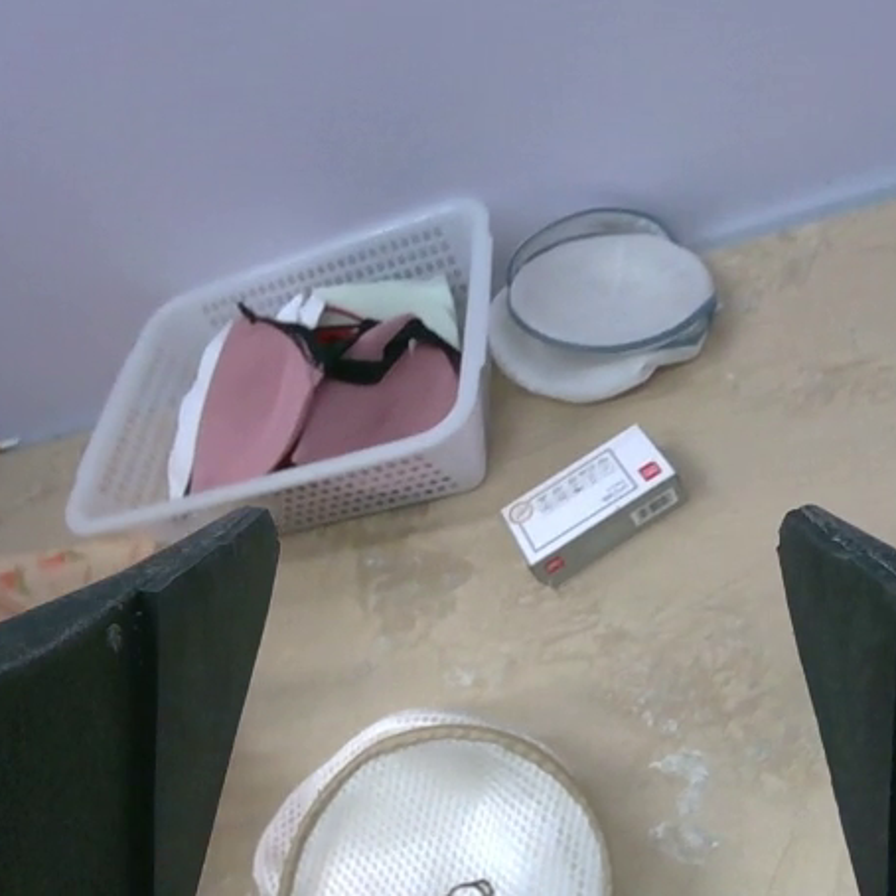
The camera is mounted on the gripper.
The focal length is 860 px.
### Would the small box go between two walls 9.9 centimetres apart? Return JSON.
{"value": true}

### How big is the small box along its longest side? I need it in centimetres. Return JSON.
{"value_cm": 11.0}

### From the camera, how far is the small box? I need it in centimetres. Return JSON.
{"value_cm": 55.5}

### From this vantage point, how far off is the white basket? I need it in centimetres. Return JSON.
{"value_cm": 59.3}

